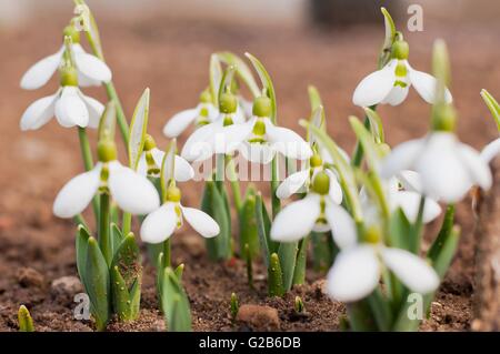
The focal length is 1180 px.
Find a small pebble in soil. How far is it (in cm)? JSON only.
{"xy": [258, 319], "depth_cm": 48.3}
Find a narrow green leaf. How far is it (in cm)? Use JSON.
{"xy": [98, 284], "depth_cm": 49.1}
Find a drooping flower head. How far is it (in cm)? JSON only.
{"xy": [108, 183], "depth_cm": 44.3}
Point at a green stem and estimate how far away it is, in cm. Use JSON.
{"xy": [88, 162], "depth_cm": 54.1}
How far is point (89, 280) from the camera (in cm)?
49.0
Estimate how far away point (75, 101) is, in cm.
49.8
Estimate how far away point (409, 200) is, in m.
0.477
